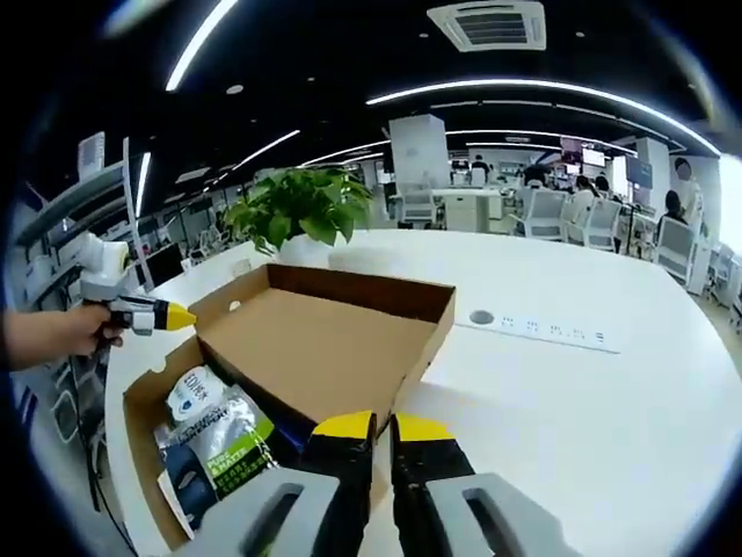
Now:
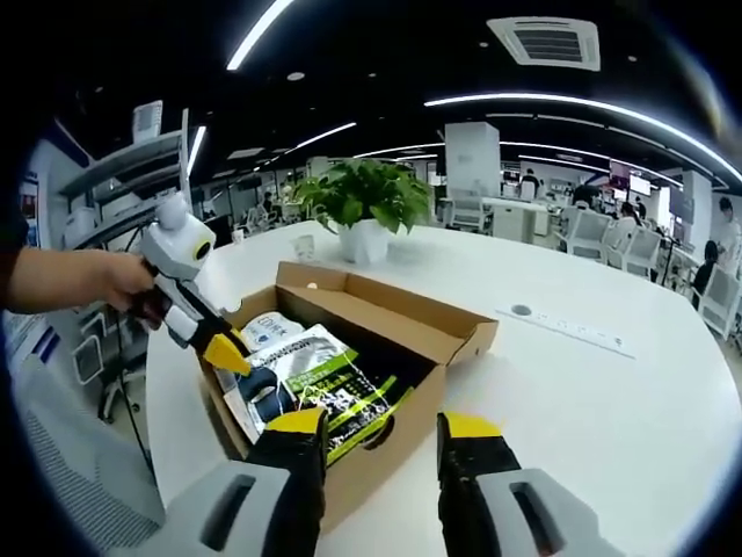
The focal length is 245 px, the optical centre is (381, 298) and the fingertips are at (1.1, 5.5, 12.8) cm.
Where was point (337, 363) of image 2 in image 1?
[252, 441]
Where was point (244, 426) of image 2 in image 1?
[178, 516]
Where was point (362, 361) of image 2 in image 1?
[275, 437]
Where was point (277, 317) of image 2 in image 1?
[202, 373]
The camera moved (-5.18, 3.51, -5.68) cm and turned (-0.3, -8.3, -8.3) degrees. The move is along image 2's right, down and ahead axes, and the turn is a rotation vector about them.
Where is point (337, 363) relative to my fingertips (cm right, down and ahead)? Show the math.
In image 1: (252, 441)
Lens distortion: too large to triangulate
Estimated depth ~ 22.2 cm
Right of the camera ~ -4.1 cm
Down from the camera ~ 6.1 cm
Offset = (right, down, depth) - fingertips = (-4.1, 6.1, 22.2) - (1.1, 5.5, 12.8) = (-5.2, 0.6, 9.4) cm
Would closing now pinch that exact spot? no
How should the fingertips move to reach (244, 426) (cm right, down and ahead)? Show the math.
In image 1: (178, 516)
Lens distortion: too large to triangulate
Estimated depth ~ 15.5 cm
Right of the camera ~ -11.1 cm
Down from the camera ~ 10.3 cm
Offset = (right, down, depth) - fingertips = (-11.1, 10.3, 15.5) - (1.1, 5.5, 12.8) = (-12.2, 4.8, 2.7) cm
Would closing now pinch that exact spot? no
